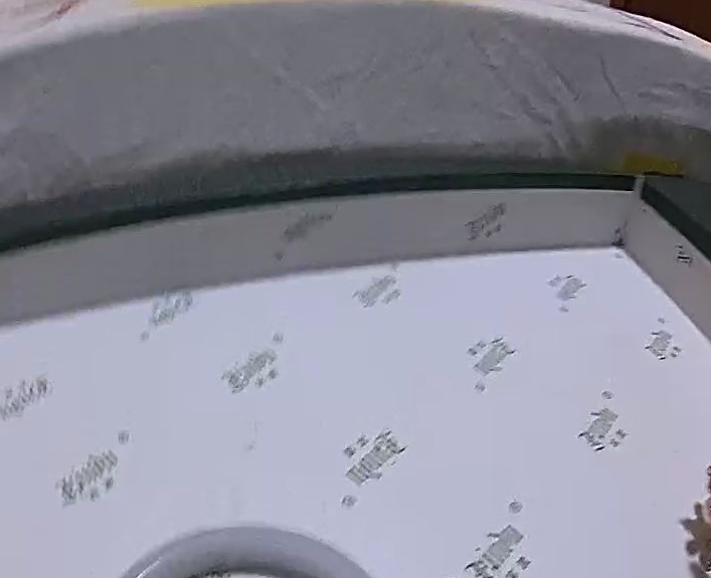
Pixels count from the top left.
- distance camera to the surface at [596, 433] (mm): 174
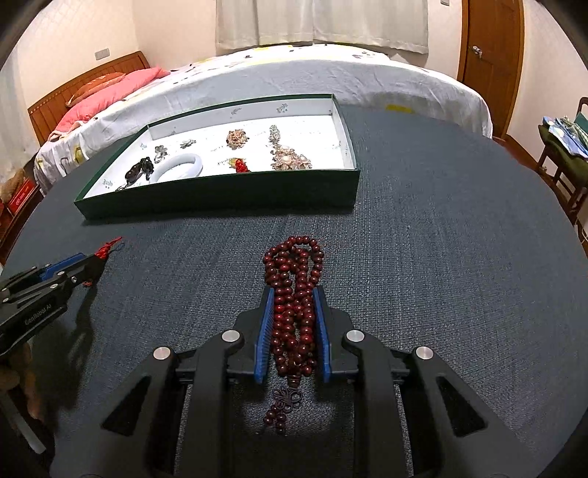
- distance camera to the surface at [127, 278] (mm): 148
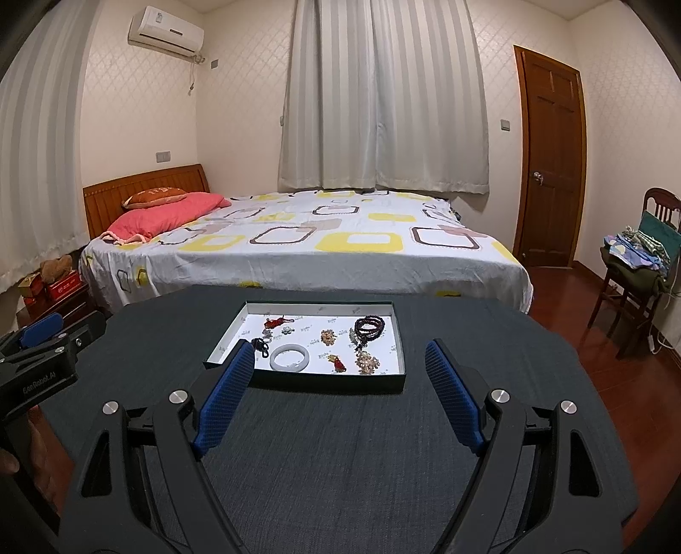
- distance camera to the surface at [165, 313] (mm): 585
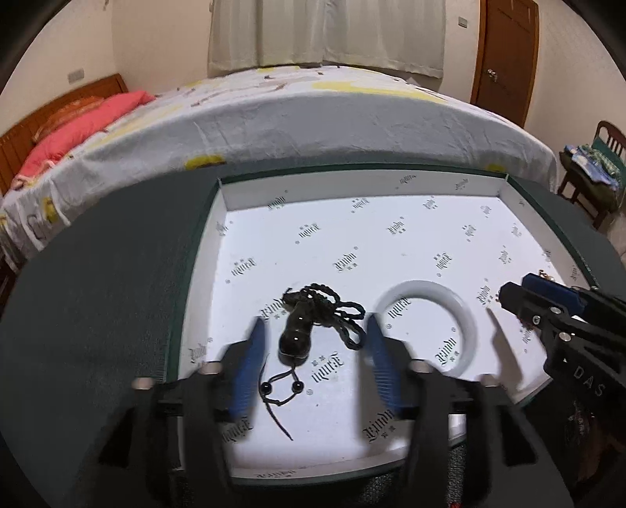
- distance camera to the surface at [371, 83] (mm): 466
